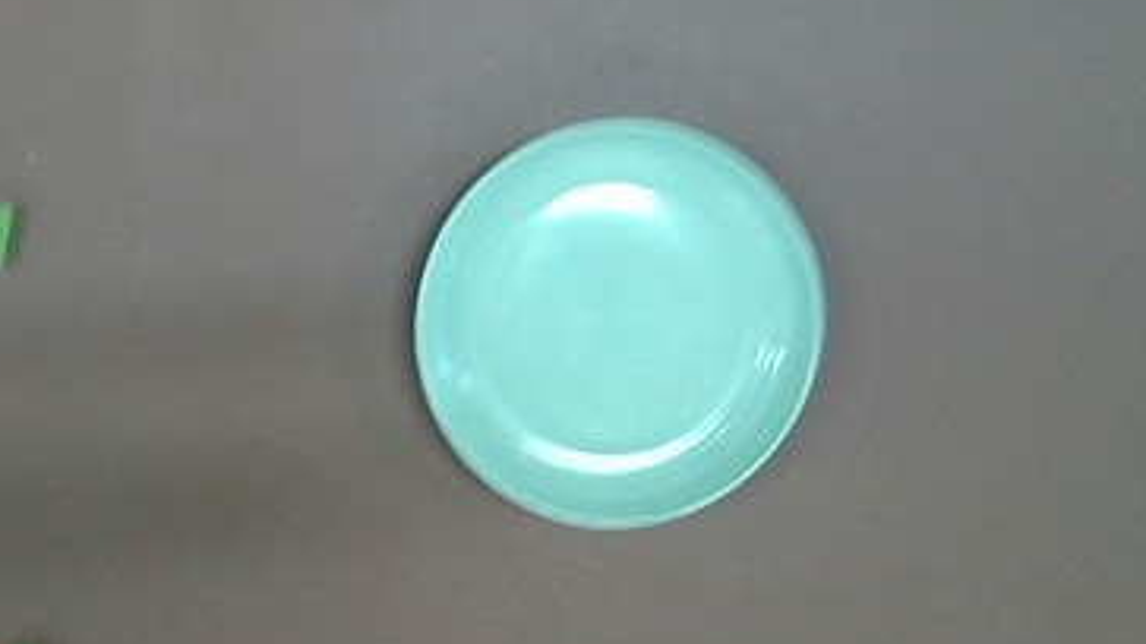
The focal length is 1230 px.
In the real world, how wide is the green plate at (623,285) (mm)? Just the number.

198

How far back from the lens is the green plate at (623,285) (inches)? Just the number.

24.1

